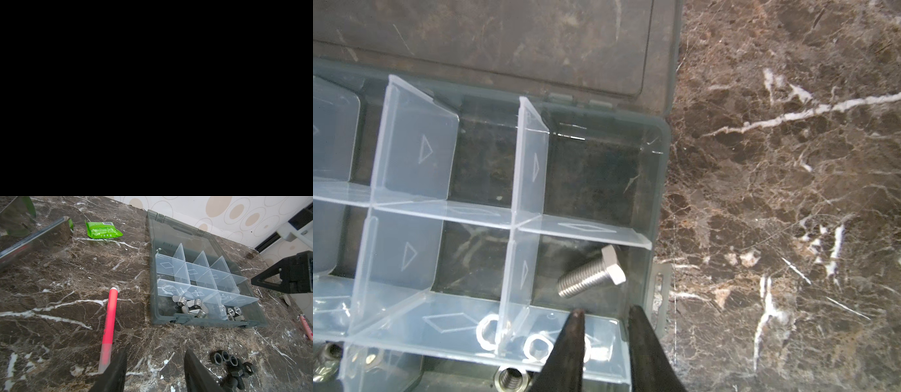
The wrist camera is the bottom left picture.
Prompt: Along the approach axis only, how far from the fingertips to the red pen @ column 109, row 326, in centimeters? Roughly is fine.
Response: 8 cm

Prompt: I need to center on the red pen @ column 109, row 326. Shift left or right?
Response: Left

